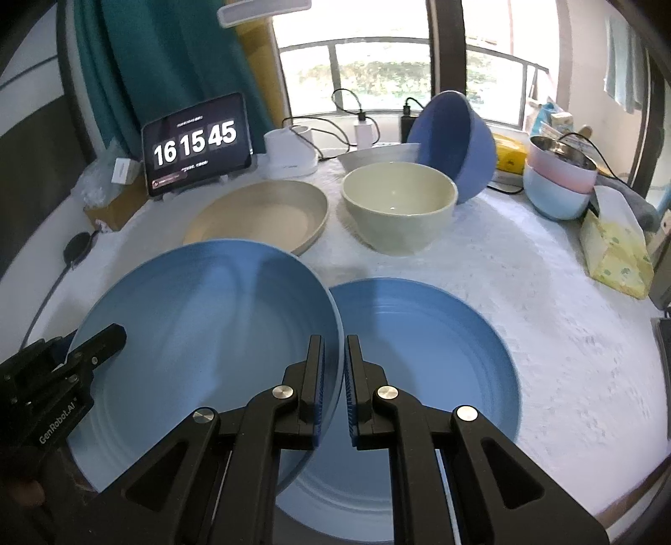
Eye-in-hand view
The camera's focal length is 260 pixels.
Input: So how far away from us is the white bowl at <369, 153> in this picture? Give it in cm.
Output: 28.4 cm
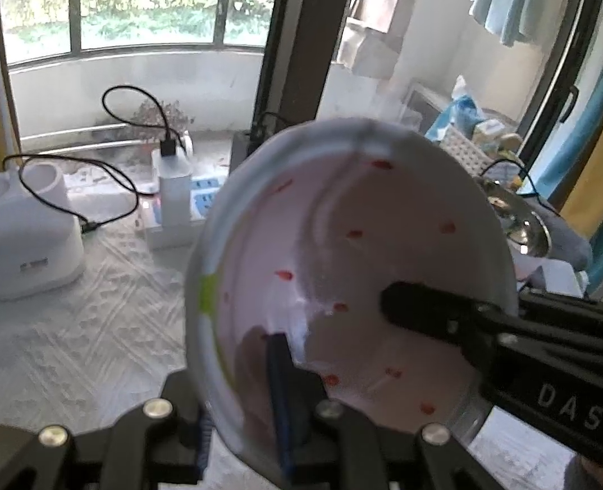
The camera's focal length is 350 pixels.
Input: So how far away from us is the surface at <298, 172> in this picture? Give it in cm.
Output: 11.5 cm
